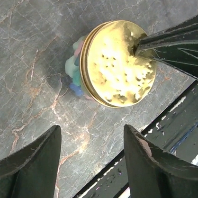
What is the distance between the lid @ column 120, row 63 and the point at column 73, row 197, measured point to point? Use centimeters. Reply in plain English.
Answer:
A straight line from the lid @ column 120, row 63 to the point at column 73, row 197 would be 17.5 cm long.
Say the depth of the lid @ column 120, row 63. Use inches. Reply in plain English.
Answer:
In this image, the depth of the lid @ column 120, row 63 is roughly 7.7 in.
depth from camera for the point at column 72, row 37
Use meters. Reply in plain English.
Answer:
The z-distance from the camera to the point at column 72, row 37 is 0.237 m.
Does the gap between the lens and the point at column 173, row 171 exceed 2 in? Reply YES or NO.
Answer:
YES
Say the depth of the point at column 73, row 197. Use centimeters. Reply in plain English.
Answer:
From the lens, the point at column 73, row 197 is about 25.2 cm away.
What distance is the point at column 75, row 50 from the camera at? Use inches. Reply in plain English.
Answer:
The depth of the point at column 75, row 50 is 8.9 in.
